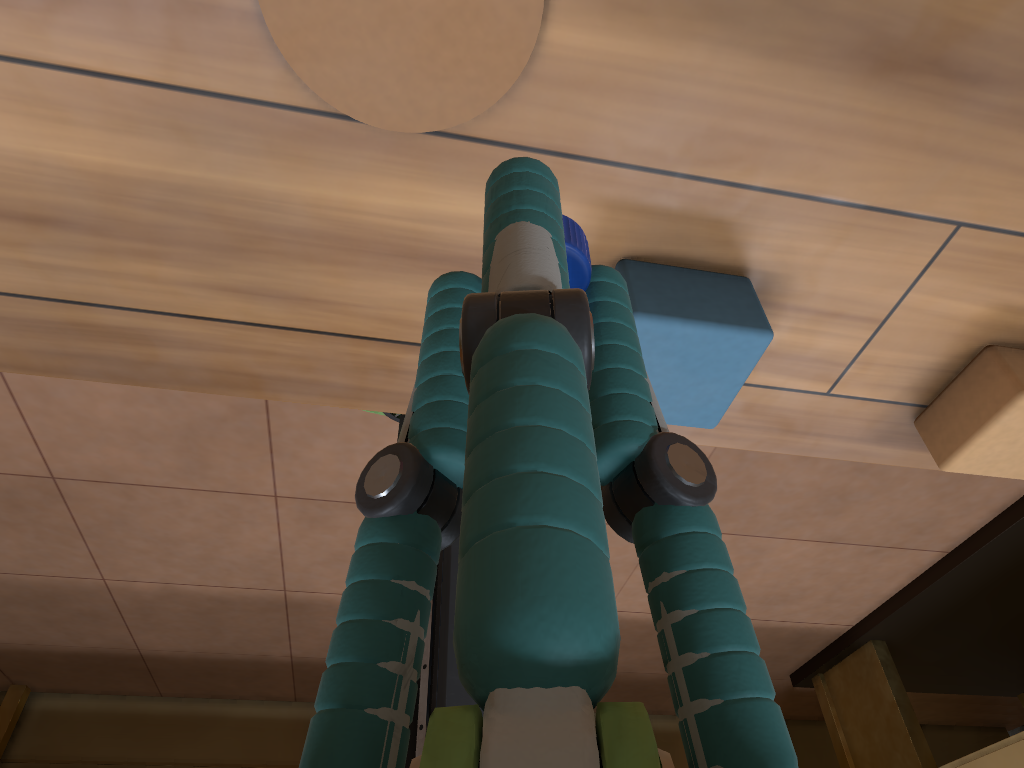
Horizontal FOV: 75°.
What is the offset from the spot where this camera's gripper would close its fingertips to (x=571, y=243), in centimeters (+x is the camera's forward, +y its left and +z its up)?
(-0.5, -0.8, 0.9)

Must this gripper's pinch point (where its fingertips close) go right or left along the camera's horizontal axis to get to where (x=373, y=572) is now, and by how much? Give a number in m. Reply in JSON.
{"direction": "left", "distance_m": 0.024}

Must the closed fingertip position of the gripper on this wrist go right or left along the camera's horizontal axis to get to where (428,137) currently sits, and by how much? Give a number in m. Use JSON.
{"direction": "left", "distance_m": 0.037}

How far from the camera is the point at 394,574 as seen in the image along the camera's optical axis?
0.331 ft

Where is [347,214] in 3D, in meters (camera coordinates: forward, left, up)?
(0.303, 0.074, 0.076)

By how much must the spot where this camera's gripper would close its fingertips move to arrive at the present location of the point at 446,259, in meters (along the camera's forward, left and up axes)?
(0.191, 0.034, 0.042)

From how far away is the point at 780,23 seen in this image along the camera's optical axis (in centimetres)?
25.0

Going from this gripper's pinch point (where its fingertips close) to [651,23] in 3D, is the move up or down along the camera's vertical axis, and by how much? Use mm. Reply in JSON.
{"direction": "up", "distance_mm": 116}

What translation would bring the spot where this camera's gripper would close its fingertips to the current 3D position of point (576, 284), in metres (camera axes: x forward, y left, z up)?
(0.001, -0.010, 0.002)

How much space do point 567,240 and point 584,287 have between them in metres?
0.01

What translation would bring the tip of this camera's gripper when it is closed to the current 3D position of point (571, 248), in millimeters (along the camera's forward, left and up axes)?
(-6, -8, 8)

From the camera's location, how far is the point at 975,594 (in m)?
2.26

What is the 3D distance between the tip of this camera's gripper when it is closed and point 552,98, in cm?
16.7

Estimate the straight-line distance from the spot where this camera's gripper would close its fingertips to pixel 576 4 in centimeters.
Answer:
16.5

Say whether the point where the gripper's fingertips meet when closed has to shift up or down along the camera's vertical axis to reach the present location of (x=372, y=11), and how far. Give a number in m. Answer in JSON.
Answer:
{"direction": "up", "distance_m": 0.115}

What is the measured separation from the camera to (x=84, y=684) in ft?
8.97

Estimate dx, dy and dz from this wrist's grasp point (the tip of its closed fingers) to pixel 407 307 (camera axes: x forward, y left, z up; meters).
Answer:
(0.212, 0.056, 0.022)

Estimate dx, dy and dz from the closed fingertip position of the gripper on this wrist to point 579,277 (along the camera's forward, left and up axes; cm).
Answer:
(-0.1, -1.0, 0.3)
